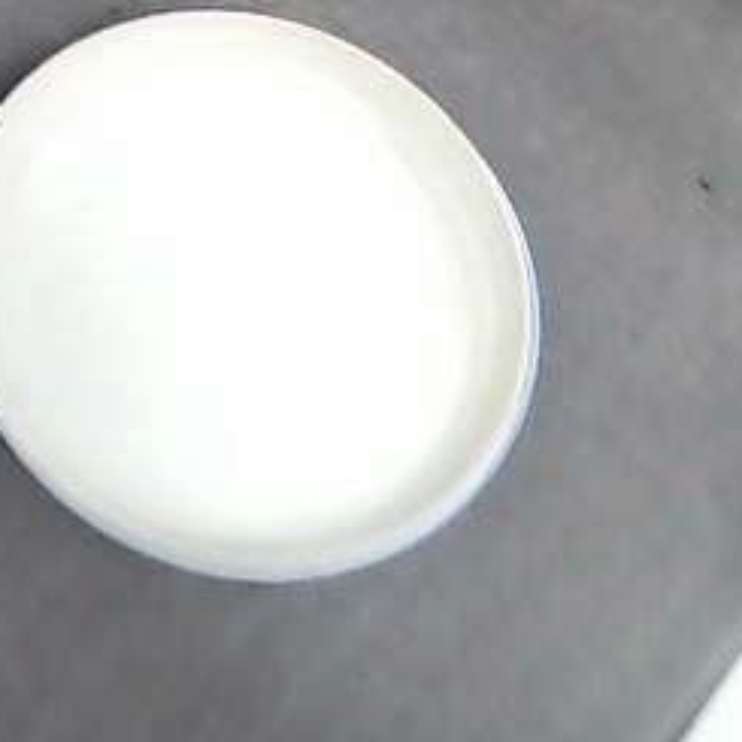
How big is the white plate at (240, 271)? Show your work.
Real span ≈ 20.7 cm
Edge pixels: (25, 80), (456, 510)
Span in the image = √((456 − 25)² + (510 − 80)²) = 609 px
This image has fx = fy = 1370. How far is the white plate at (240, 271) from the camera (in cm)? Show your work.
Distance from the camera = focal length × real span ÷ span in the image = 1370 × 20.7 ÷ 609 = 46.6 cm
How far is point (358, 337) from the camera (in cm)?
50.2
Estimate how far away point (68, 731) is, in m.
0.43
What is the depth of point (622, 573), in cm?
52.0
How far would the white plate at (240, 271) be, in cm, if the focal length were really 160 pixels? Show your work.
Distance from the camera = focal length × real span ÷ span in the image = 160 × 20.7 ÷ 609 = 5.4 cm
